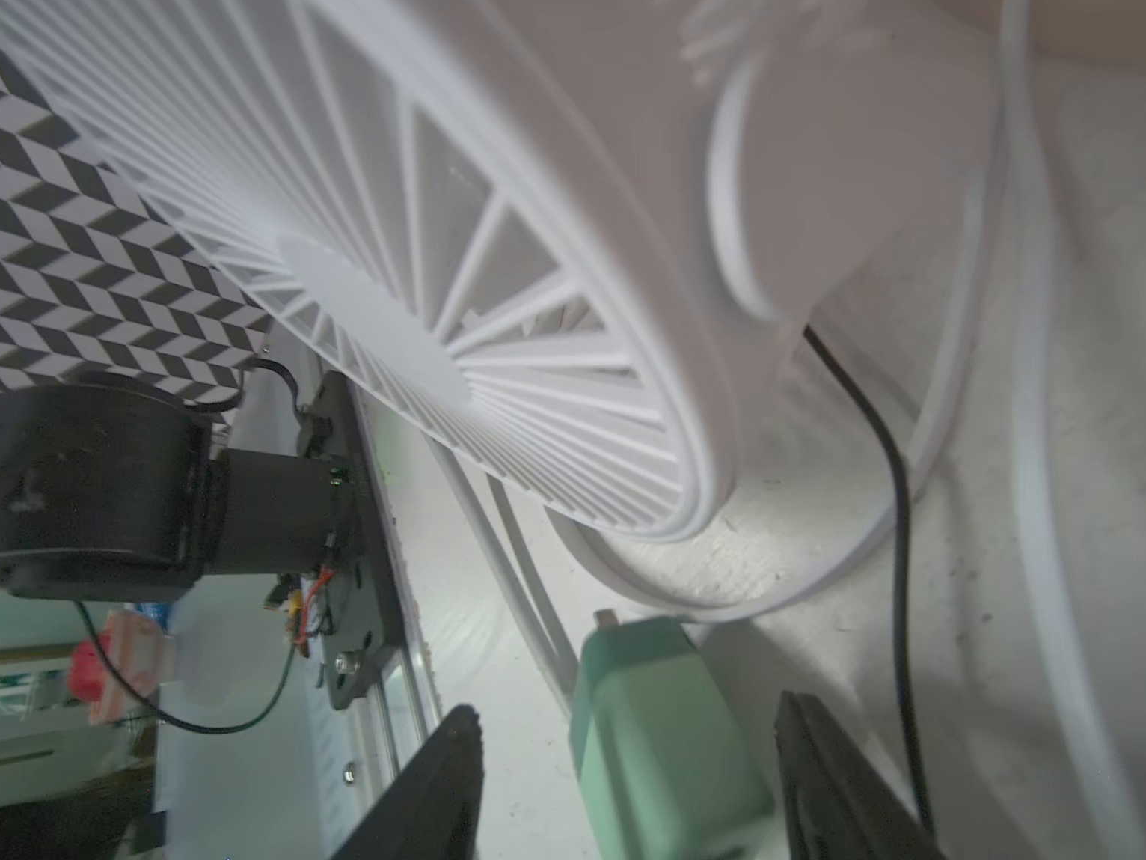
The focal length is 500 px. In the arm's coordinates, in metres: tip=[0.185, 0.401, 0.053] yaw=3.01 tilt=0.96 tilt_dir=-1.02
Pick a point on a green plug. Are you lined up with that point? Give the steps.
Green plug: at (662, 739)
Going straight down, the gripper lands at: (627, 699)
Offset right in the picture ≈ 0.007 m
Offset up in the picture ≈ -0.006 m
Picture right, in the arm's axes = (cos(yaw), sin(yaw)) = (cos(3.01), sin(3.01)) = (-0.991, 0.131)
Picture up, in the arm's axes = (-sin(yaw), cos(yaw)) = (-0.131, -0.991)
Move = offset right * picture right + offset up * picture up = 0.007 * (-0.991, 0.131) + (-0.006) * (-0.131, -0.991) = (-0.006, 0.007) m
Target = tip + move = (0.185, 0.401) + (-0.006, 0.007) = (0.179, 0.408) m
Distance to move = sqrt((-0.006)^2 + 0.007^2) = 0.009 m
Lined up (within 0.02 m)? 0.009 < 0.02, so yes
